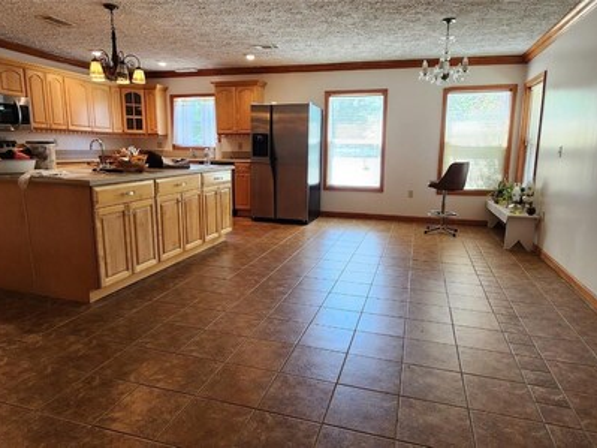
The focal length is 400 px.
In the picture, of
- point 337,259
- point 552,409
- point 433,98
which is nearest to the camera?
point 552,409

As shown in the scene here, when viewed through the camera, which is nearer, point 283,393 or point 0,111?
point 283,393

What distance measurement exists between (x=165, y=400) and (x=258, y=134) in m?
4.79

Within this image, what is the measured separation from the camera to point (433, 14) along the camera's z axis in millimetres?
3828

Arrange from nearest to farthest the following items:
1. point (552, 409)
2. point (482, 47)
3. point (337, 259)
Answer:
point (552, 409) < point (337, 259) < point (482, 47)

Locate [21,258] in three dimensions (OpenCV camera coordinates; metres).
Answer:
(-2.15, 0.27, 3.10)

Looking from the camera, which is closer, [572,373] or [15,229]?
[572,373]

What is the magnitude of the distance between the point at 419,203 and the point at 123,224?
15.2ft

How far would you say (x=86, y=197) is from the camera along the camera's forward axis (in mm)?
2798

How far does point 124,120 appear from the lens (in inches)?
270

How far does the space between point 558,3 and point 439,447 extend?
3.83m

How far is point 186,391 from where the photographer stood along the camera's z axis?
75.2 inches

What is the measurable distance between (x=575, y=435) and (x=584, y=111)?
2.86 m

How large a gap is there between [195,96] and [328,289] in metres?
5.10

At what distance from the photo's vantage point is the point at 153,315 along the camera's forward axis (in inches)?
109

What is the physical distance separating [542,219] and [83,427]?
457 centimetres

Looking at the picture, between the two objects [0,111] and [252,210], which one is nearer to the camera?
[0,111]

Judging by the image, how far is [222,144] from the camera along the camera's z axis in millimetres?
7087

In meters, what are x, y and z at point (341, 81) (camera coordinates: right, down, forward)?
(0.68, -2.25, 6.37)

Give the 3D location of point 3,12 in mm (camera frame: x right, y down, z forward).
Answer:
(-2839, -2031, 3836)

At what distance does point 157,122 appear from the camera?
277 inches

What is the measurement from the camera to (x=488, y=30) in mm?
4364

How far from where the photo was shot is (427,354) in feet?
7.54
